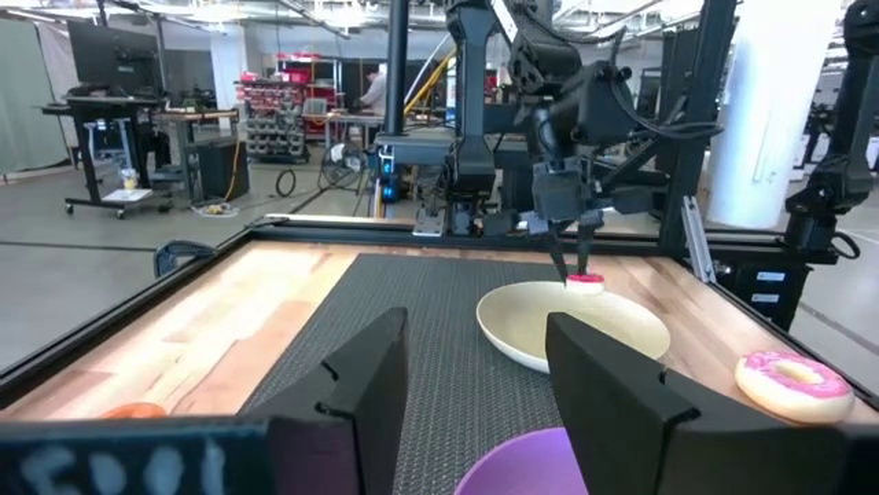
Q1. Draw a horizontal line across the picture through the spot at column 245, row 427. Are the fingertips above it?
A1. yes

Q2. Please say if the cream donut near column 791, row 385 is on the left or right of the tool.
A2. right

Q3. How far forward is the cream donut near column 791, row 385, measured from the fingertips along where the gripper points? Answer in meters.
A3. roughly 0.202 m

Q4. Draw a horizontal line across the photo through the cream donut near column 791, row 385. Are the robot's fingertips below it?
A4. no

